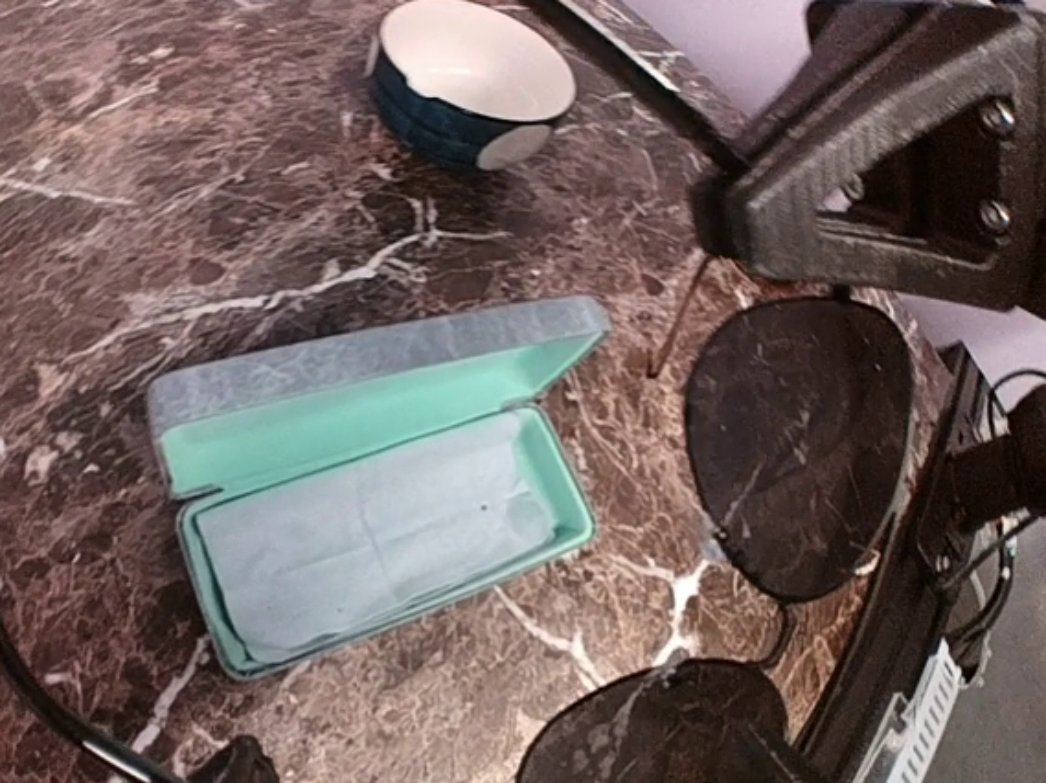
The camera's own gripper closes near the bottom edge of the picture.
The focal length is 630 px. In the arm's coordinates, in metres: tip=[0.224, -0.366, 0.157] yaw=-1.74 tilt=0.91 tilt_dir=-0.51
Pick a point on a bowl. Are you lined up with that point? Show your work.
Bowl: at (473, 90)
Going straight down, the gripper lands at: (348, 727)
Gap right in the image ≈ 0.029 m
Gap up in the image ≈ 0.298 m
Image right, in the arm's axes = (cos(yaw), sin(yaw)) = (cos(-1.74), sin(-1.74)) = (-0.168, -0.986)
Image up, in the arm's axes = (-sin(yaw), cos(yaw)) = (0.986, -0.168)
Move = gap right × image right + gap up × image up = 0.029 × (-0.168, -0.986) + 0.298 × (0.986, -0.168) = (0.289, -0.079) m
Goal = tip + move = (0.224, -0.366) + (0.289, -0.079) = (0.513, -0.445) m
Distance to move = √(0.289² + (-0.079)²) = 0.300 m
Lined up (within 0.02 m)? 0.300 ≥ 0.02, so no
